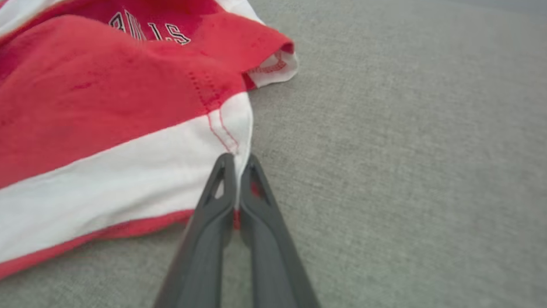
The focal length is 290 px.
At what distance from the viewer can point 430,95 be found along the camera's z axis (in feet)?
0.543

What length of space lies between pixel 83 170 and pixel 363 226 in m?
0.117

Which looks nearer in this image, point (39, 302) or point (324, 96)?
point (39, 302)

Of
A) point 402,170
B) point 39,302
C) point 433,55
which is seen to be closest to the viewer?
point 39,302

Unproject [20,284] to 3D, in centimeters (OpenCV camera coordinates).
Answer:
(-9.9, 5.2, 10.0)

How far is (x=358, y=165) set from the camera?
135 mm

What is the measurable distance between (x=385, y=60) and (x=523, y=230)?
4.48 inches

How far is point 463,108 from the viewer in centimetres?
16.0

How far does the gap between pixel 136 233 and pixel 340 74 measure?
13.9 cm

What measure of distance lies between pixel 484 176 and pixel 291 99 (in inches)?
3.72

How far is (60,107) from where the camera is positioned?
0.370ft

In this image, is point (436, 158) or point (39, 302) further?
point (436, 158)

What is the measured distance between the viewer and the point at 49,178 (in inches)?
4.31

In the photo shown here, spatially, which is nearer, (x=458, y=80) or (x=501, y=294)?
(x=501, y=294)

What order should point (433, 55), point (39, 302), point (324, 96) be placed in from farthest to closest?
point (433, 55)
point (324, 96)
point (39, 302)

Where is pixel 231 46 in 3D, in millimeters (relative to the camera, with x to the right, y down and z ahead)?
(-23, -59, 153)

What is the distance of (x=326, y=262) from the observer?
0.109m

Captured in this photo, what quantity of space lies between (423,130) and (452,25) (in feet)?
0.421

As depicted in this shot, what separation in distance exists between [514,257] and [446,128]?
0.063 m

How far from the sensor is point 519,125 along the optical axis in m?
0.154

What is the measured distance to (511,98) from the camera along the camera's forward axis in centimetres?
16.9

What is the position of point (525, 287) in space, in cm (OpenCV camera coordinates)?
(8.8, 4.6, 10.6)

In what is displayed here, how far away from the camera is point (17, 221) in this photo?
0.337ft
